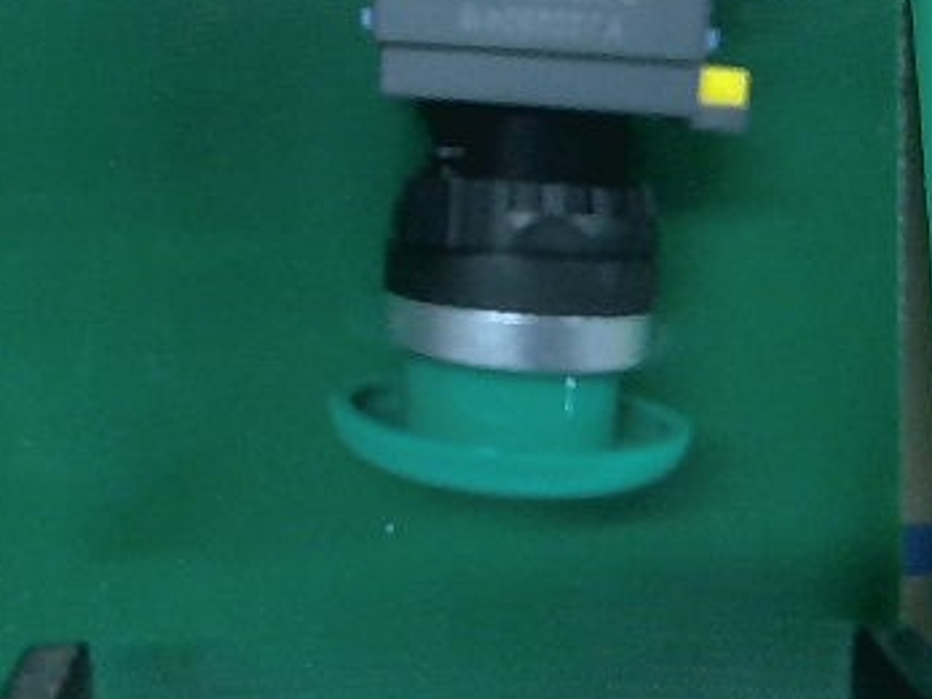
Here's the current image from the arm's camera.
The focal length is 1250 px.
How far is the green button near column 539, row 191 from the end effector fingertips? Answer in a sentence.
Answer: That's about 6.9 centimetres.
